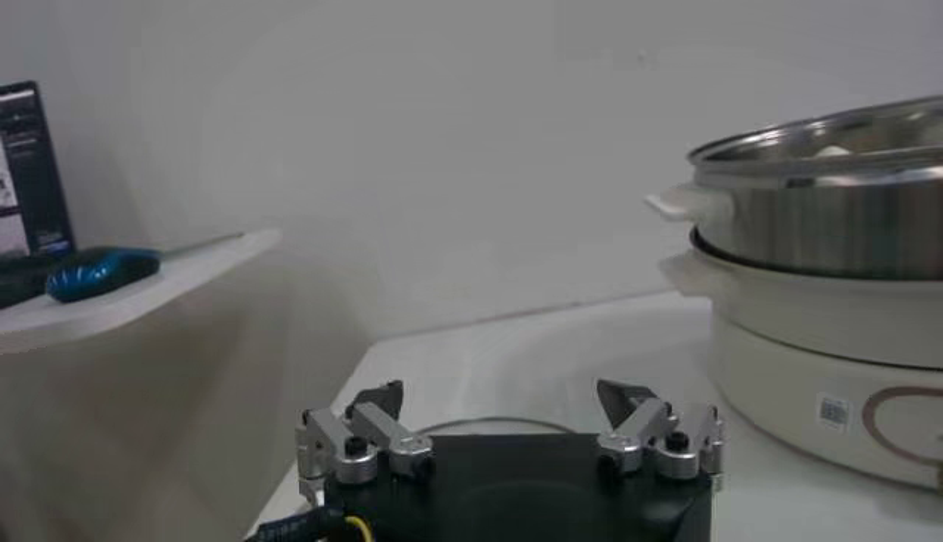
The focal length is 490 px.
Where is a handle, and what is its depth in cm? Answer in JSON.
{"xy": [696, 203], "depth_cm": 34.9}
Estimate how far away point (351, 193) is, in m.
0.705
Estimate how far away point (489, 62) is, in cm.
63.8
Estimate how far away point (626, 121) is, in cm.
64.7
